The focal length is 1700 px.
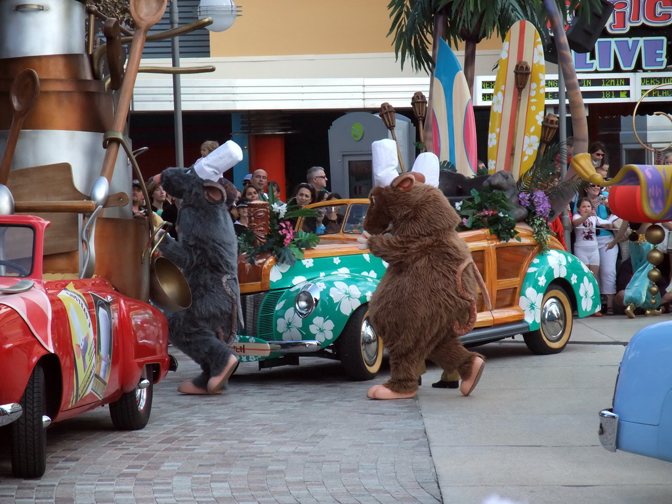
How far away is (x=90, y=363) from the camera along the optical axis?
955 cm

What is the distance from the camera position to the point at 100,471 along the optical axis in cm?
924

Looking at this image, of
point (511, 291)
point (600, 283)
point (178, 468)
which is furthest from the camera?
point (600, 283)

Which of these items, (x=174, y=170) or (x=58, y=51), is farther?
(x=174, y=170)

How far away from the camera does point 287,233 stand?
14.9 metres

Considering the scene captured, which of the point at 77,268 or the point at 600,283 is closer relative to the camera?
the point at 77,268

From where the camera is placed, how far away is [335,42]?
1547 inches

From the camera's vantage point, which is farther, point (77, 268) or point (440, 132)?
point (440, 132)

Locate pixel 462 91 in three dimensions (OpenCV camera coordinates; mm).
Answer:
(1464, -1850, 19604)

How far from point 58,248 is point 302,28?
29236 millimetres

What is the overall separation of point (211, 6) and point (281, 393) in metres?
7.62

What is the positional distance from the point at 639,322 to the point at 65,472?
13.3 m

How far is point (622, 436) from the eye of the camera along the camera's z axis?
23.8ft

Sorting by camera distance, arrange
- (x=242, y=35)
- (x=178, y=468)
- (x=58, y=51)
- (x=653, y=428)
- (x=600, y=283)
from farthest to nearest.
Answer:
(x=242, y=35)
(x=600, y=283)
(x=58, y=51)
(x=178, y=468)
(x=653, y=428)

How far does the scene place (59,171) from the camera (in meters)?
10.6

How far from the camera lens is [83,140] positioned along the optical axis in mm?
11311

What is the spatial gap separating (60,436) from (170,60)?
2757 centimetres

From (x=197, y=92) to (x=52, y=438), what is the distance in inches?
949

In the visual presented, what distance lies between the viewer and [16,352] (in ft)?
26.3

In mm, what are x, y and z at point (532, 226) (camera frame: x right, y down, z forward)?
(1994, -256, 17245)

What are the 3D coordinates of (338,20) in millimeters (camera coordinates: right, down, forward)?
(53, -5351, 39325)

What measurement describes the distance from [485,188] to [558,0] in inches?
352

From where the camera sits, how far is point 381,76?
38.7 m
